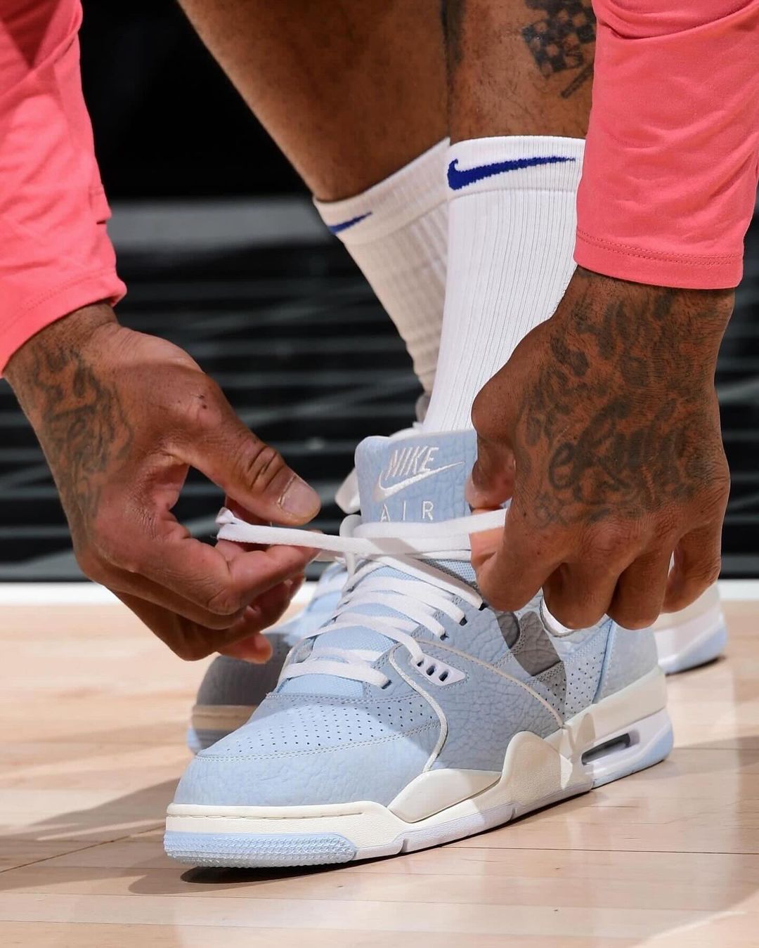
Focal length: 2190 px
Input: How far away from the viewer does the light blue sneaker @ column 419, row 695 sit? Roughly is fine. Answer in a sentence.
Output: The distance from the camera to the light blue sneaker @ column 419, row 695 is 1113 millimetres.
